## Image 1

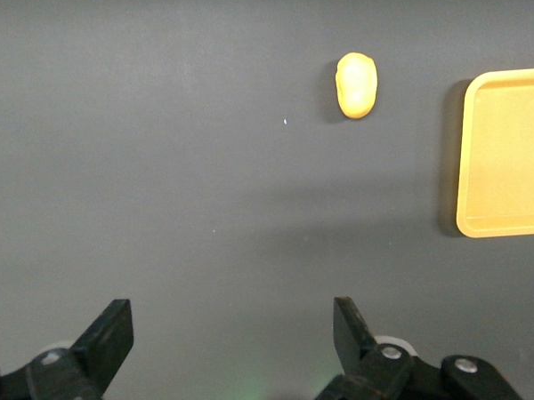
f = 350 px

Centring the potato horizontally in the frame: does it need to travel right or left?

Left.

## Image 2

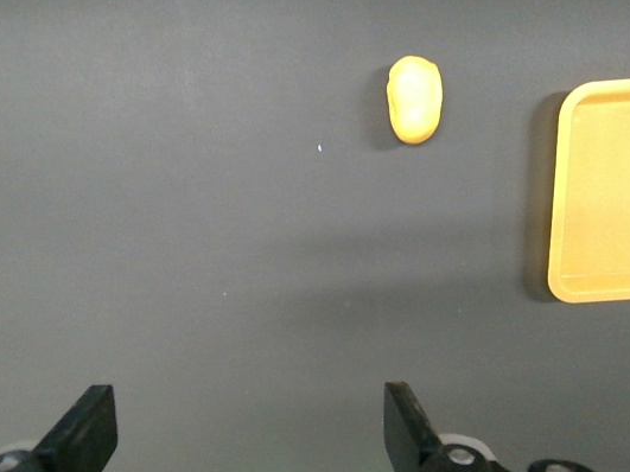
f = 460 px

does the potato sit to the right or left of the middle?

Right.

